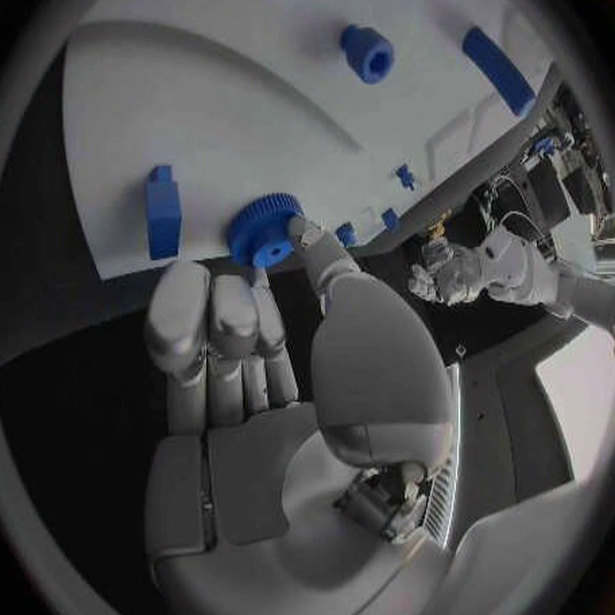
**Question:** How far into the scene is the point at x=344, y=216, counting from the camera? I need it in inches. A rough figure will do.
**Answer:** 8 inches

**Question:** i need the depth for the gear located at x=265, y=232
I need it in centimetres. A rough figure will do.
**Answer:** 12 centimetres

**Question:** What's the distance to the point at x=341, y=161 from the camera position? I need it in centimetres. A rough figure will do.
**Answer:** 11 centimetres

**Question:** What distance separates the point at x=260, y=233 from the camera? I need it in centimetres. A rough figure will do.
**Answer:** 12 centimetres

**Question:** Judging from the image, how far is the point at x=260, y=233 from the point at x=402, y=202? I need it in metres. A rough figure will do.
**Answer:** 0.23 metres

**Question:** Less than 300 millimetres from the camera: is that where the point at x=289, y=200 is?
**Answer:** yes

